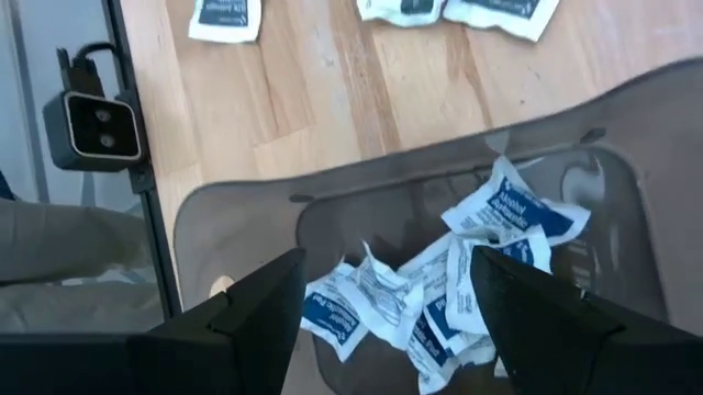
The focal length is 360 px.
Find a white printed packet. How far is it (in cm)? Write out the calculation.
Pixel: (521, 17)
Edges: (449, 20), (548, 20)
Apparent span = 548 - 449 = 99 px
True span: about 4.6 cm
Distance = focal length * true span / apparent span = 360 * 4.6 / 99 = 16.7 cm
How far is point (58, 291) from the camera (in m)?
0.67
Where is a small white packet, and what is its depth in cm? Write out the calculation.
Pixel: (385, 295)
Edges: (348, 275), (416, 319)
Apparent span = sqrt((416 - 348)^2 + (319 - 275)^2) = 81 px
True span: about 4.0 cm
Distance = focal length * true span / apparent span = 360 * 4.0 / 81 = 17.8 cm
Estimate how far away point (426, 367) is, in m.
0.17
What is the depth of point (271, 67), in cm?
22.3
